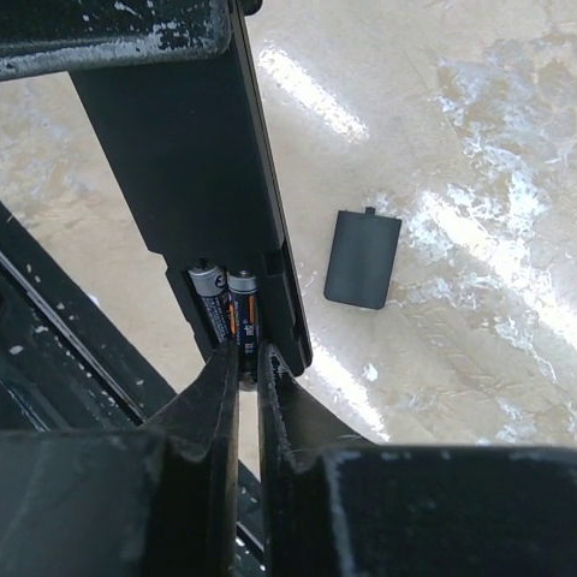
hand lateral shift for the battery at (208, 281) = 1.1cm to the left
